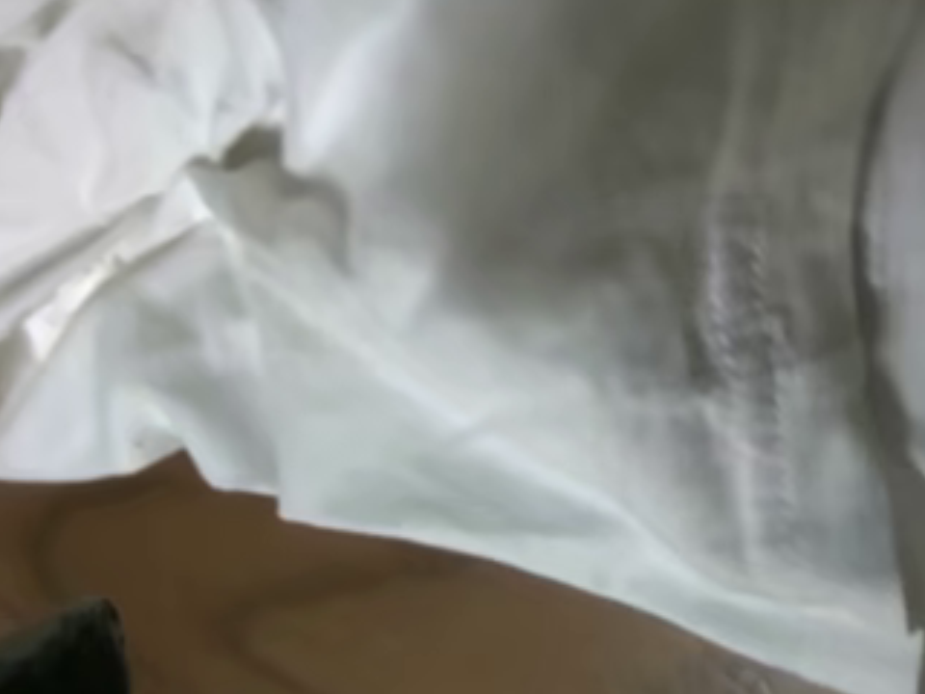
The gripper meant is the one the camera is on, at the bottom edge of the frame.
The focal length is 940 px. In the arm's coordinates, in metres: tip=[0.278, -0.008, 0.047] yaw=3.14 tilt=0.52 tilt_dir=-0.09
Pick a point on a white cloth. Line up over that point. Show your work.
White cloth: pixel (365, 177)
Spot straight below the gripper: (756, 460)
Error right in the image ≈ -0.054 m
Error up in the image ≈ 0.039 m
Image right, in the arm's axes = (cos(yaw), sin(yaw)) = (cos(3.14), sin(3.14)) = (-1.000, 0.002)
Image up, in the arm's axes = (-sin(yaw), cos(yaw)) = (-0.002, -1.000)
Move = error right × image right + error up × image up = -0.054 × (-1.000, 0.002) + 0.039 × (-0.002, -1.000) = (0.054, -0.039) m
Target = tip + move = (0.278, -0.008) + (0.054, -0.039) = (0.332, -0.047) m
Distance to move = √(0.054² + (-0.039)²) = 0.067 m
Lined up before the move (within 0.02 m)? 0.067 ≥ 0.02, so no
